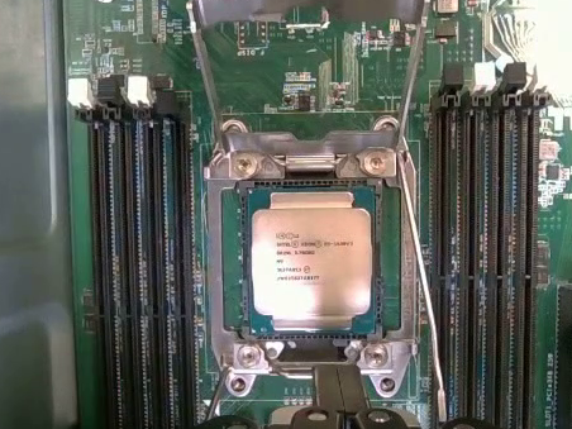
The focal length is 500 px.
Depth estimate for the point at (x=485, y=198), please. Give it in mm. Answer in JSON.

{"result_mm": 177}

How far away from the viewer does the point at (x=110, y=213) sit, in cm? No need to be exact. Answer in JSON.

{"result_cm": 19}

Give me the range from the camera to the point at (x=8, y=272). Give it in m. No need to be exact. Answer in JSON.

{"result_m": 0.15}

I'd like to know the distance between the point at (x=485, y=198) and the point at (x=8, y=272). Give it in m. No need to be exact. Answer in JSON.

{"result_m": 0.16}

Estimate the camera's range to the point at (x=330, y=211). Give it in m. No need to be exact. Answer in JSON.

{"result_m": 0.18}

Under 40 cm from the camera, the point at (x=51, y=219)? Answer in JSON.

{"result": true}

